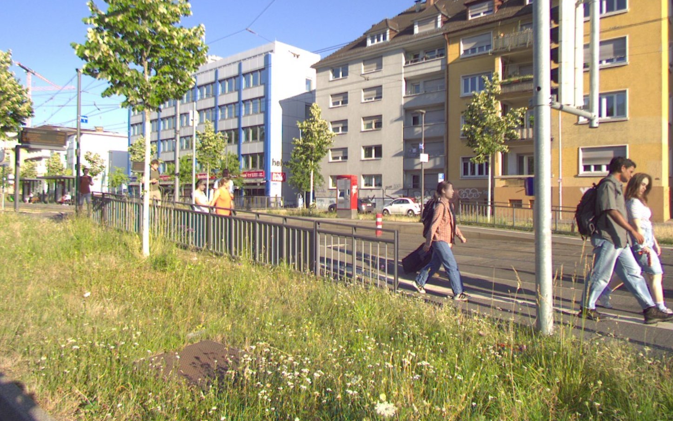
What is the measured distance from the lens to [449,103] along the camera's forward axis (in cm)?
3922

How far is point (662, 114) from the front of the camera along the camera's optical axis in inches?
1097

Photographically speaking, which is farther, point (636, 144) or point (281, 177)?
point (281, 177)

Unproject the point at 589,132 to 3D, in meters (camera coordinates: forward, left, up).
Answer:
(30.29, -16.27, 4.87)

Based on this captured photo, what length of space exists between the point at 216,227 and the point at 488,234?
9.40m

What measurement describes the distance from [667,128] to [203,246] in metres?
31.4

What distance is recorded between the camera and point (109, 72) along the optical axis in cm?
710

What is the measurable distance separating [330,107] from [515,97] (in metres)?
20.2

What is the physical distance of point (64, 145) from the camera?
60.5 feet

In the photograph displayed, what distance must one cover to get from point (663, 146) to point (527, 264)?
24439 mm

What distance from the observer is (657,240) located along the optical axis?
226 inches

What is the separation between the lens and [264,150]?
2140 inches

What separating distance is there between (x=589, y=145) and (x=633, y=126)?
2518mm

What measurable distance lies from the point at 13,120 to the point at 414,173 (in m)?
33.1

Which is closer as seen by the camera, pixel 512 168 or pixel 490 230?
pixel 490 230

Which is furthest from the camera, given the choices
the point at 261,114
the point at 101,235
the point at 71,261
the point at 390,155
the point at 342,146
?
the point at 261,114

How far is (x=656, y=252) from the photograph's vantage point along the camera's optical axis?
5.72 metres

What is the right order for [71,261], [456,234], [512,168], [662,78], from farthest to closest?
[512,168]
[662,78]
[71,261]
[456,234]

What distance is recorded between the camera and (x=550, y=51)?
4.75m

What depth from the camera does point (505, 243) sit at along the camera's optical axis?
45.4ft

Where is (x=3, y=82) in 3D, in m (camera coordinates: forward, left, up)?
(13.98, 10.42, 3.89)

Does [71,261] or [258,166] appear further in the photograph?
[258,166]

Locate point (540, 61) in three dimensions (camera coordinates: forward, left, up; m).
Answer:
(4.77, -2.09, 1.49)
